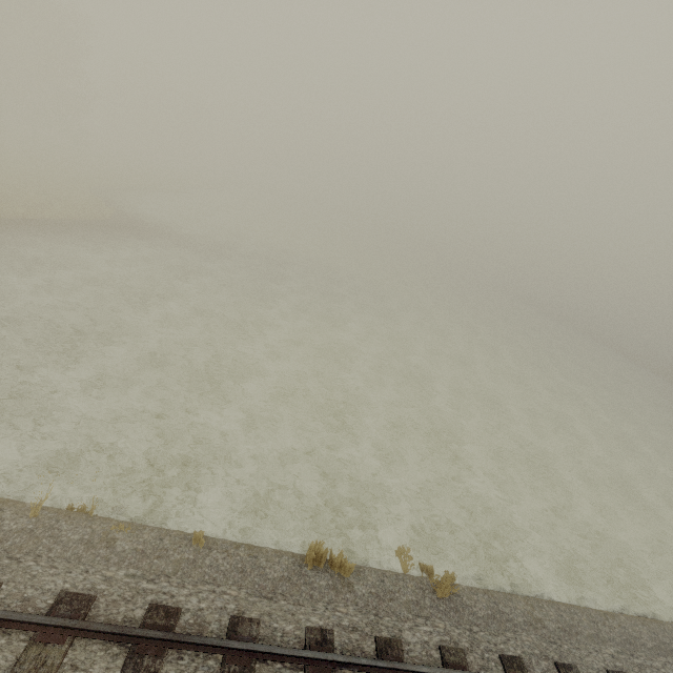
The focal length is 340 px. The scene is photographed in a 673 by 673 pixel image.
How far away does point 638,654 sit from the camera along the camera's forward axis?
8312 millimetres

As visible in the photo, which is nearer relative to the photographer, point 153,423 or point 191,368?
point 153,423

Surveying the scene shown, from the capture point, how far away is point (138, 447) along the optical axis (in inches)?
389

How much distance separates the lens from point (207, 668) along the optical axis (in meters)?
5.39

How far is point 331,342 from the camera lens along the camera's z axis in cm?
2075

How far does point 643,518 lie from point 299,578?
58.4 feet

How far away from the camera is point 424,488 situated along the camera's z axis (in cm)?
1255

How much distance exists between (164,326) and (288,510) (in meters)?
10.4

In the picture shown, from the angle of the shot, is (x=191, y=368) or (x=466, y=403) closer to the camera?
(x=191, y=368)

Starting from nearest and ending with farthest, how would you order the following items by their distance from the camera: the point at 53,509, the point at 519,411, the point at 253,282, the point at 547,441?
the point at 53,509 → the point at 547,441 → the point at 519,411 → the point at 253,282

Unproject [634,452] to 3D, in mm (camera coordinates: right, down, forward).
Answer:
(19532, 7613, 22047)

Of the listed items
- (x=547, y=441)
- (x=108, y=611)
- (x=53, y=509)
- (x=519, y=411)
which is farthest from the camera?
(x=519, y=411)

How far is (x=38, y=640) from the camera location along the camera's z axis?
16.3ft

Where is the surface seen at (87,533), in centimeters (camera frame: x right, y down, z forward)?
(-487, 386, 659)

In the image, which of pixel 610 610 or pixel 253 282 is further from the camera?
pixel 253 282

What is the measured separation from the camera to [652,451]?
23141 millimetres

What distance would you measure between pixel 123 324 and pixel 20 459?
733 cm

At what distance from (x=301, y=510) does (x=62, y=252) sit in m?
18.6

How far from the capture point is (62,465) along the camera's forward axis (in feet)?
28.3

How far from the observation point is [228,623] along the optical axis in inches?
235

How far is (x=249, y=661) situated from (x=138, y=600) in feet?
7.12

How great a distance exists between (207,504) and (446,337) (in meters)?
24.9
